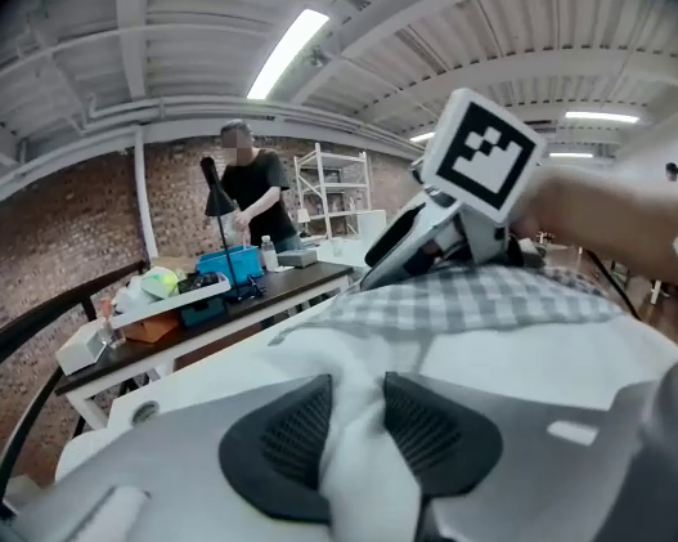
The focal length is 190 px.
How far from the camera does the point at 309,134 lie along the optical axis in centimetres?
289.4

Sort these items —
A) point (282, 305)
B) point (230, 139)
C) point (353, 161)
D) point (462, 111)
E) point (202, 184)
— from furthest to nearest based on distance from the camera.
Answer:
point (353, 161) → point (202, 184) → point (230, 139) → point (282, 305) → point (462, 111)

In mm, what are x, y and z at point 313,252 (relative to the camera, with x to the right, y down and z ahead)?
(-137, -97, 1033)

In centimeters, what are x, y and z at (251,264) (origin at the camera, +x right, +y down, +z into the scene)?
(-43.2, -3.4, 92.6)

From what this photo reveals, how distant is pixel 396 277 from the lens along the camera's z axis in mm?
183

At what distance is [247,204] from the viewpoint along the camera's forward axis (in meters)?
1.226

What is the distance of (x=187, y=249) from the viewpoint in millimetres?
2144

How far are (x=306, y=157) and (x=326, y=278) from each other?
2.535 metres

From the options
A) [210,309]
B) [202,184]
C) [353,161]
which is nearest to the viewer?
[210,309]

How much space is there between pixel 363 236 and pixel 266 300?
620 mm

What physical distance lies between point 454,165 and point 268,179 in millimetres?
1241

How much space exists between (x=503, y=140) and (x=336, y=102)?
3835 millimetres

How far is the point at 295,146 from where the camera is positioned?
282.0 centimetres

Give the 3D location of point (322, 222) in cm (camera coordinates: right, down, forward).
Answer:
(-28.6, -82.9, 325.6)

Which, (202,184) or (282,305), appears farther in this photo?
(202,184)

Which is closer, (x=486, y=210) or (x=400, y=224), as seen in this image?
(x=486, y=210)

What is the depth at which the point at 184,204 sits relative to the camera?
2.045m

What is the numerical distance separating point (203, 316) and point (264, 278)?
378 millimetres

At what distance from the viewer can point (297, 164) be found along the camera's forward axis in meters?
2.794

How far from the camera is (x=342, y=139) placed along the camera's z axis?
3.298 metres

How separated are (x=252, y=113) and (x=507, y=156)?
3.258 meters

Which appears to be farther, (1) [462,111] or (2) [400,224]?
(2) [400,224]

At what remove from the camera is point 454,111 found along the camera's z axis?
3.34 inches
